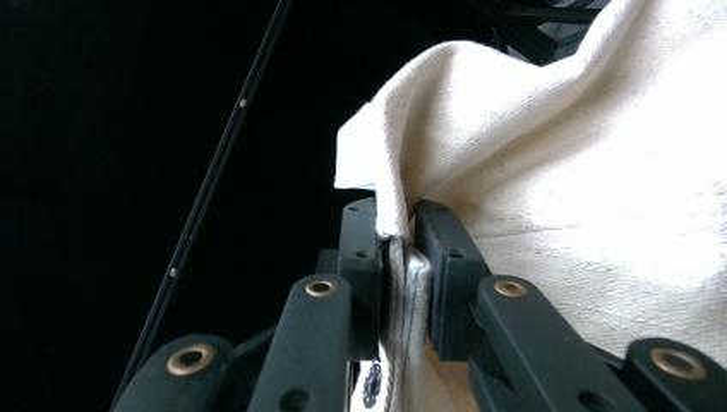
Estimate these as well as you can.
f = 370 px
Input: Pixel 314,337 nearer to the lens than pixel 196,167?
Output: Yes
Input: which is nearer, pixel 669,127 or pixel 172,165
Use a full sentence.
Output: Between pixel 669,127 and pixel 172,165, the one that comes first in depth is pixel 669,127.
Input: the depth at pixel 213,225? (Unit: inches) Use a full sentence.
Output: The estimated depth of pixel 213,225 from the camera is 44.4 inches.
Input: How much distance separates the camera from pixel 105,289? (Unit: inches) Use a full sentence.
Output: From the viewpoint of this photo, pixel 105,289 is 40.3 inches away.
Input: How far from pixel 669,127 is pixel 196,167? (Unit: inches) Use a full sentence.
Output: Pixel 196,167 and pixel 669,127 are 45.2 inches apart.
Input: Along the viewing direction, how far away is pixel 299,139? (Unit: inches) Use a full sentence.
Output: From where the picture was taken, pixel 299,139 is about 48.4 inches away.
